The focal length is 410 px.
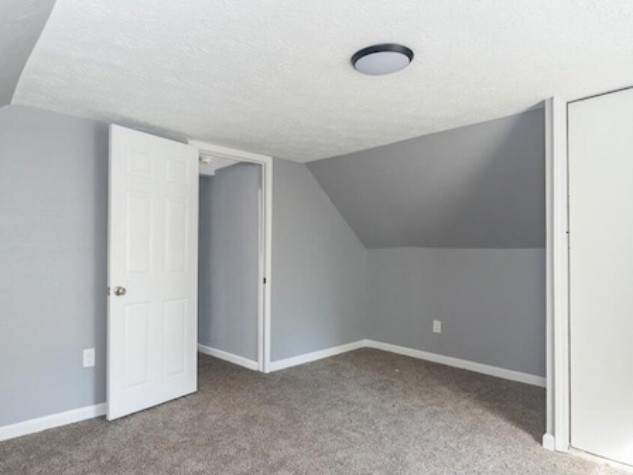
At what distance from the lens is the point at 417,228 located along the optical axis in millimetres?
4337

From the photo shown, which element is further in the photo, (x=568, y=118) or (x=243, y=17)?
(x=568, y=118)

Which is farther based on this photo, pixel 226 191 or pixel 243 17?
pixel 226 191

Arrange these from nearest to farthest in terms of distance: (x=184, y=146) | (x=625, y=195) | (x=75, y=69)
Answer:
(x=75, y=69) → (x=625, y=195) → (x=184, y=146)

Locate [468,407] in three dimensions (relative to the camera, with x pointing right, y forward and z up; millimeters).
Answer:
(1118, 3164, -1274)

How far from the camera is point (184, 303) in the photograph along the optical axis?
3.21 metres

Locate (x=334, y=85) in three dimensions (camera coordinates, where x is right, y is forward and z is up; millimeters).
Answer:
(87, 2303, 834)

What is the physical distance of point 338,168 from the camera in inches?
164

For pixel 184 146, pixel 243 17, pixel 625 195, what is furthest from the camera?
pixel 184 146

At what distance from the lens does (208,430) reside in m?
2.59

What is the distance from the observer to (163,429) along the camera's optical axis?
2.57 meters

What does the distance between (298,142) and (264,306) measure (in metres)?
1.55

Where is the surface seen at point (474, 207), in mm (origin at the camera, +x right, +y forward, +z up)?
(1376, 3796, 265)

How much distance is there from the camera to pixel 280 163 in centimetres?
408

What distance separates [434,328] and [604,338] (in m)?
2.09

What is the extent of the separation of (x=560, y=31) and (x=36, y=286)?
3.12 m

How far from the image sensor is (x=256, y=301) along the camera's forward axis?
13.0ft

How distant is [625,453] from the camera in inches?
92.9

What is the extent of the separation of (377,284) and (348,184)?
53.3 inches

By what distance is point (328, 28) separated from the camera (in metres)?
1.71

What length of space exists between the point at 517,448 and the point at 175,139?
3.20m

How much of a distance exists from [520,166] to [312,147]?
5.37 ft

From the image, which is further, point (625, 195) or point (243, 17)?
point (625, 195)
